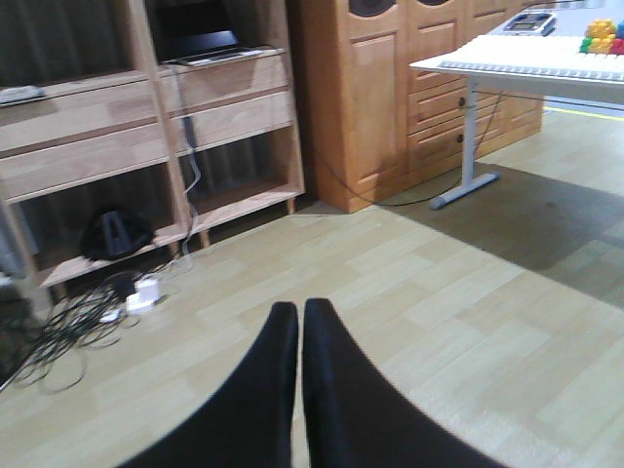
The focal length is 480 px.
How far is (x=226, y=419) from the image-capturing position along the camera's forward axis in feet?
0.23

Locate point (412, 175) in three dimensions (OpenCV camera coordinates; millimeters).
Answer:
(571, -186, 2451)

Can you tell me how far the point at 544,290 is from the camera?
63.08 inches

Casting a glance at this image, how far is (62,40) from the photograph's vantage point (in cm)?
187.0

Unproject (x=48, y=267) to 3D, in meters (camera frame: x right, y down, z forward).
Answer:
(-0.963, 0.210, 1.872)

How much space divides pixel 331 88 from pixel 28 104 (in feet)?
3.69

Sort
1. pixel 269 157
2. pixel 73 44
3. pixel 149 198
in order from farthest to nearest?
pixel 269 157, pixel 149 198, pixel 73 44

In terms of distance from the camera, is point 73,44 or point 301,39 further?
point 301,39

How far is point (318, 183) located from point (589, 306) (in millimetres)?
1269

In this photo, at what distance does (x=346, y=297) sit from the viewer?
1677mm

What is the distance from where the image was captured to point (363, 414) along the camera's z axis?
7.1 cm

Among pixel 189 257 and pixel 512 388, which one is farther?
pixel 189 257

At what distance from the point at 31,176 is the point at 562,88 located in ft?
5.71

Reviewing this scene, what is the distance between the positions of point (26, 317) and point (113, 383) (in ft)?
1.91

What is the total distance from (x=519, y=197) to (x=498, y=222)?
0.28 metres

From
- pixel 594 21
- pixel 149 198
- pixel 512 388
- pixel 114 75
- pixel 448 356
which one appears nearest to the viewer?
pixel 512 388

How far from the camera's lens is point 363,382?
0.265ft

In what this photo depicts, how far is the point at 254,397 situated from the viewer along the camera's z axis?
0.08 meters

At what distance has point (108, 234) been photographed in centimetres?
186.0

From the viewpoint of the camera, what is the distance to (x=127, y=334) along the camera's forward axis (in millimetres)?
1634

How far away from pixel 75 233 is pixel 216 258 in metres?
0.63

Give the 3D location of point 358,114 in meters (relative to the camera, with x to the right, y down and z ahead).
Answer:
(0.252, -0.425, 2.093)

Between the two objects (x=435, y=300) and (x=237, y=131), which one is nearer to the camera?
(x=435, y=300)
